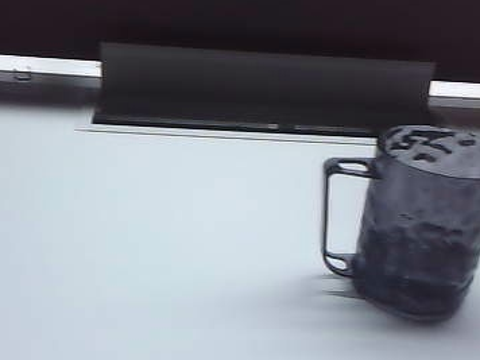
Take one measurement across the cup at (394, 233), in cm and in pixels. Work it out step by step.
True size ≈ 12.0 cm
Opposite edges: (370, 301), (434, 127)
Size in pixels = √((434 - 370)² + (301 - 127)²) = 185 px
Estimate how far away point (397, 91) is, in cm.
68.3
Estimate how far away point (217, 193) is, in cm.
49.7
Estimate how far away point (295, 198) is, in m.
0.501
